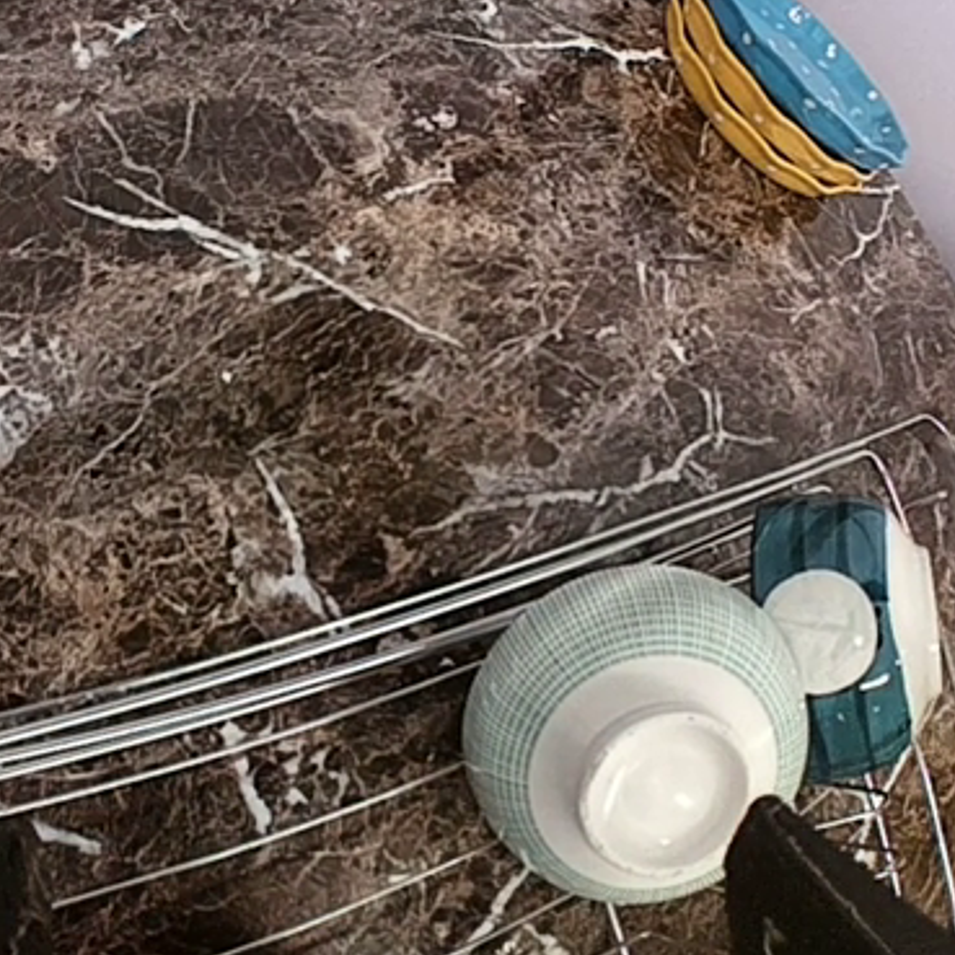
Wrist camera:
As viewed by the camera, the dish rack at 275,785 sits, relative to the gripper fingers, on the left.
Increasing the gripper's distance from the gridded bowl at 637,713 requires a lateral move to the left.
